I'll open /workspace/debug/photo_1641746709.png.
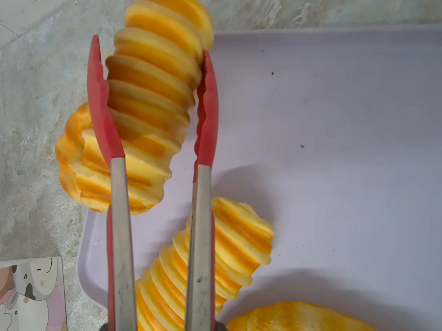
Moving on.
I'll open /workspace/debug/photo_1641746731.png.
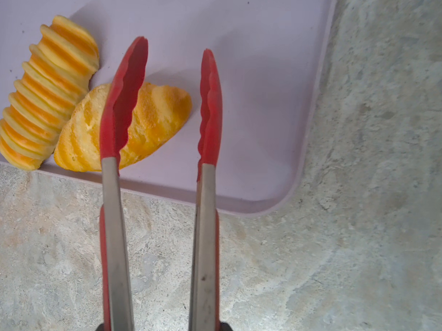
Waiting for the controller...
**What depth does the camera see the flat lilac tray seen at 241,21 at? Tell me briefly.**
Somewhere near 21.3 cm.

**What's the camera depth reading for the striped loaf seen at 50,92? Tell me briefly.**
Looks like 20.7 cm.

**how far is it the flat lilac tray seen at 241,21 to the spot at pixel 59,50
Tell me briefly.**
roughly 15.8 cm

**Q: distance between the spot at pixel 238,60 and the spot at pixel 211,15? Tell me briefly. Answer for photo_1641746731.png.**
Looks like 4.5 cm.

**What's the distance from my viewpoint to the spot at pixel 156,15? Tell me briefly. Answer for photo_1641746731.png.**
23.0 cm.

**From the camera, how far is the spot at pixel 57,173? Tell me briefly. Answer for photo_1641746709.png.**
The spot at pixel 57,173 sits about 27.8 cm away.

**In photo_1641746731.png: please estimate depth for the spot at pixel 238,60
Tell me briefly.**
About 21.0 cm.

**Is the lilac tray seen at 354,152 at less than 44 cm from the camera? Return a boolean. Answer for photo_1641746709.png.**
true

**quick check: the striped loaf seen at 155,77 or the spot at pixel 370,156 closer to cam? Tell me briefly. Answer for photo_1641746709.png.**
The striped loaf seen at 155,77, I think.

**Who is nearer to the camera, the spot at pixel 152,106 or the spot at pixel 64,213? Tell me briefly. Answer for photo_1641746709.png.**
The spot at pixel 152,106, by the look of it.

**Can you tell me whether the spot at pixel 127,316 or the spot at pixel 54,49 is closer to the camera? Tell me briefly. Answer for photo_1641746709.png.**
The spot at pixel 127,316 is the nearer one.

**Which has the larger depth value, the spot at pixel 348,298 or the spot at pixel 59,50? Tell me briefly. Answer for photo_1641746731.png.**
the spot at pixel 59,50

